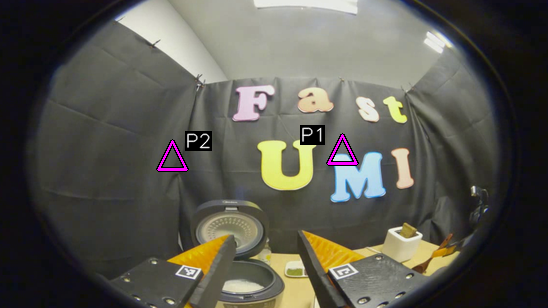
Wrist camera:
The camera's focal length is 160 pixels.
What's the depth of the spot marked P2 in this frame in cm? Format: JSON {"answer_cm": 80.6}
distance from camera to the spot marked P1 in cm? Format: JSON {"answer_cm": 85.8}
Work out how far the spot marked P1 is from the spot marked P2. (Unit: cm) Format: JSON {"answer_cm": 102.9}
